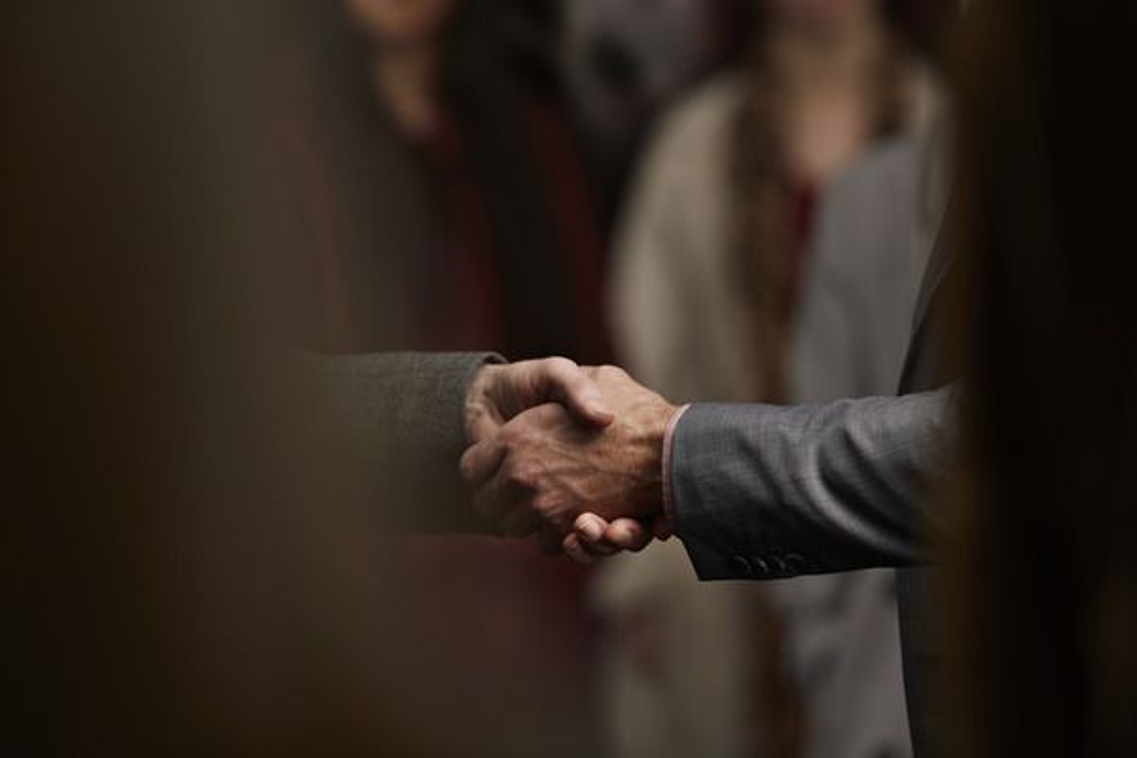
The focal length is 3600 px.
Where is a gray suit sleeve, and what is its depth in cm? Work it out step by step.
Location: (806, 484)
Endpoints: (673, 506), (946, 461)
Span in the image = sqrt((946 - 673)**2 + (506 - 461)**2) = 277 px
Real span ~ 21.0 cm
Depth = focal length * real span / span in the image = 3600 * 21.0 / 277 = 272.9 cm
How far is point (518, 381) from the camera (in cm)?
293.2
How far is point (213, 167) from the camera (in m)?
2.262
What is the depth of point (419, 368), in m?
2.914
